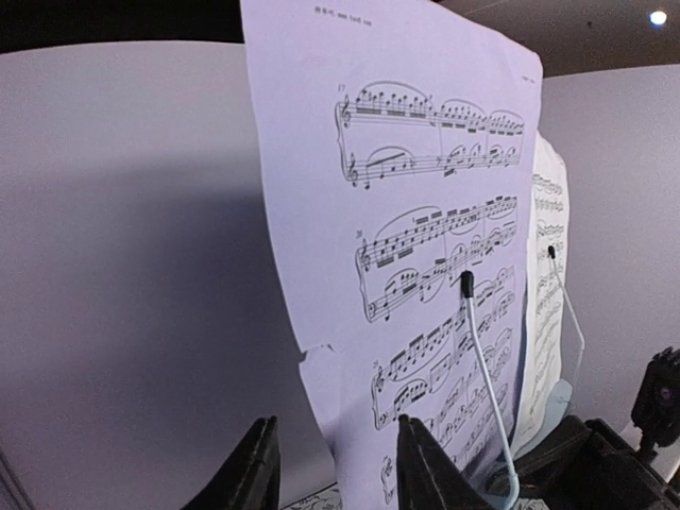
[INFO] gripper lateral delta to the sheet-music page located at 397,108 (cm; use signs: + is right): 2
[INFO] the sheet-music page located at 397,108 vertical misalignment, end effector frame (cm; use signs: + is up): 8
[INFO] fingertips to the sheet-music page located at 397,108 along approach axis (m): 0.07
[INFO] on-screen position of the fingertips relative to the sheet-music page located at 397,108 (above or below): below
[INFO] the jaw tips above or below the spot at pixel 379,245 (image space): below
